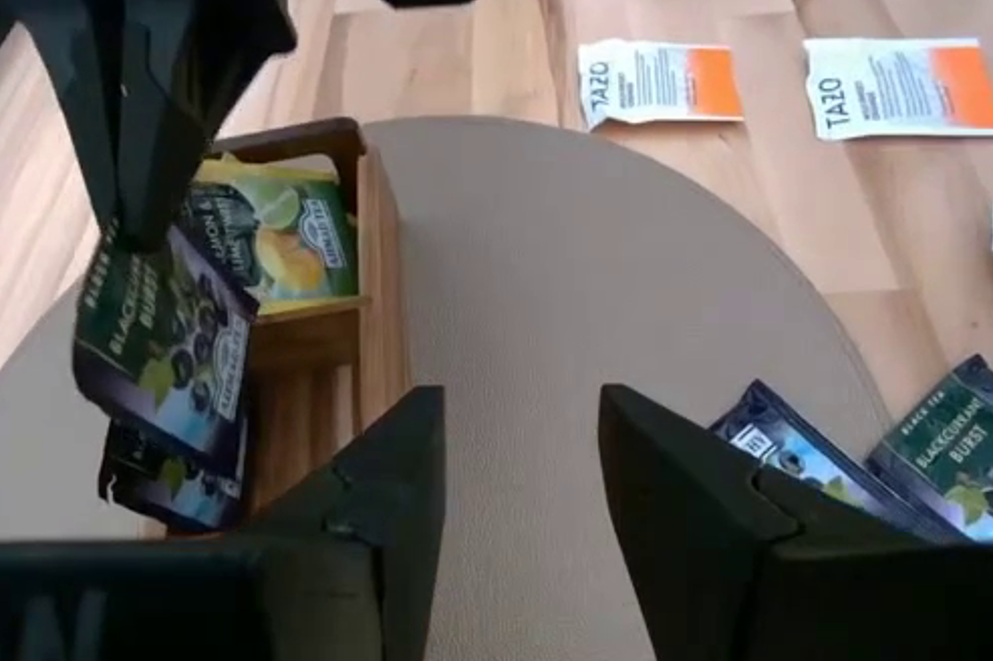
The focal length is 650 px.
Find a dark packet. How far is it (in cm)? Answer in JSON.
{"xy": [164, 309], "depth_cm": 16.7}
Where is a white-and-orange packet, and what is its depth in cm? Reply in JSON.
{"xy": [647, 79], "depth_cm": 34.4}
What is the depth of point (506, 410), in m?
0.257
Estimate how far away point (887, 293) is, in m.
0.264
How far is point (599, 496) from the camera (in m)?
0.234
